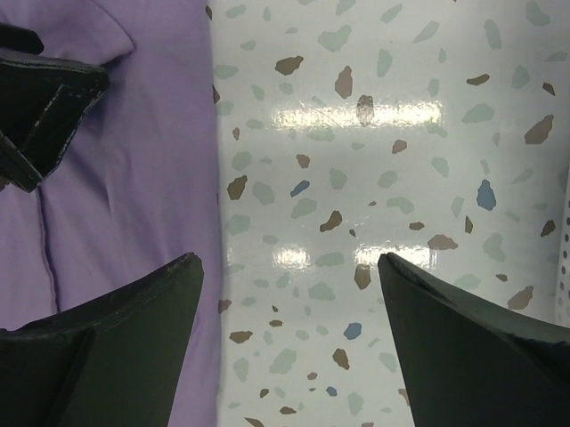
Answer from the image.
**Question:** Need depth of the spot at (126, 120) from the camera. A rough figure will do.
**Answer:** about 25 cm

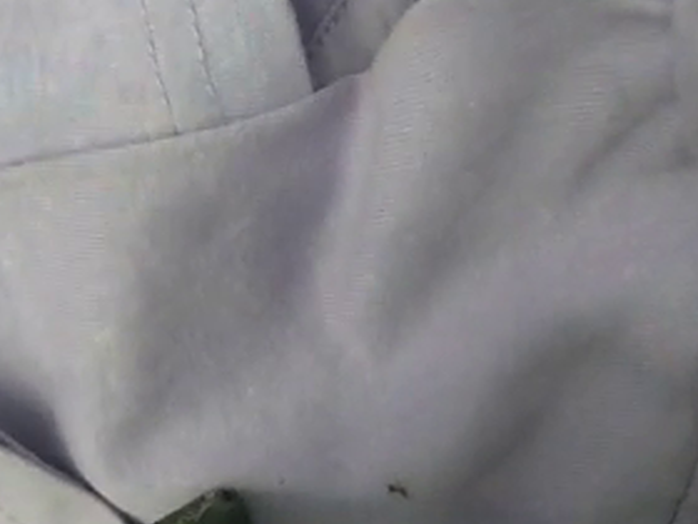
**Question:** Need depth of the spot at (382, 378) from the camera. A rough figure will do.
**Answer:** about 13 cm

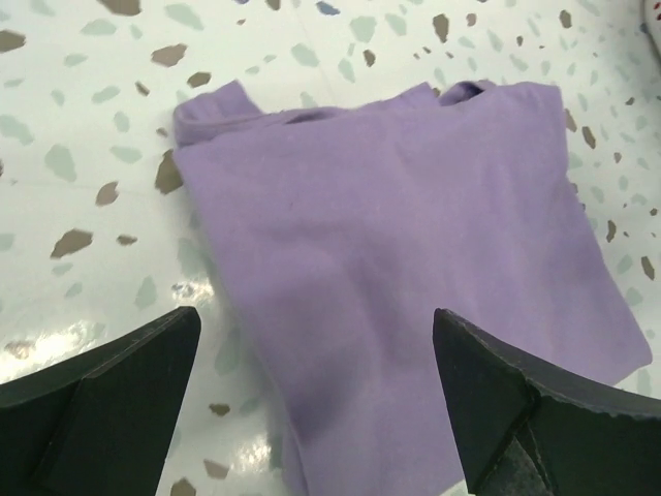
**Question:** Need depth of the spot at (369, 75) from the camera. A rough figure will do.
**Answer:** about 27 cm

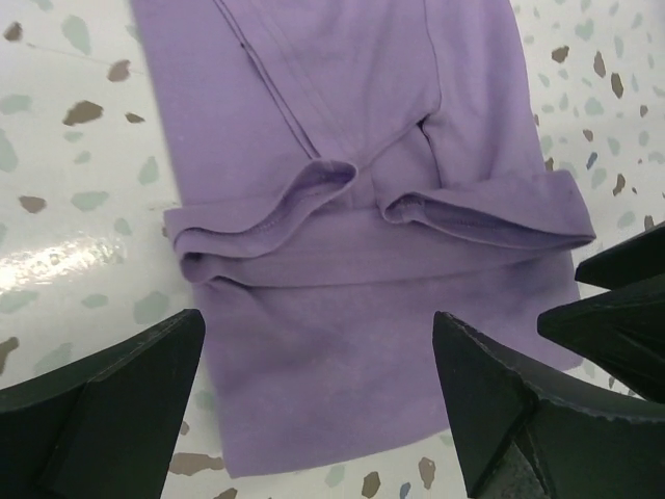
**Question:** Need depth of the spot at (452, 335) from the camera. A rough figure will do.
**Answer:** about 12 cm

